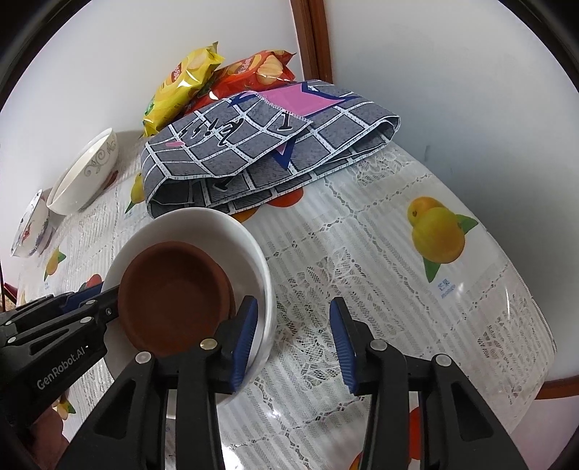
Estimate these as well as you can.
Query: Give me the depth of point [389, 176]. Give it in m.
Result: 0.19 m
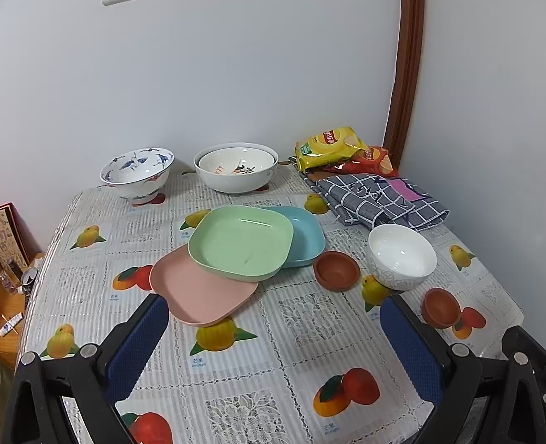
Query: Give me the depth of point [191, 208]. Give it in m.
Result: 0.51 m
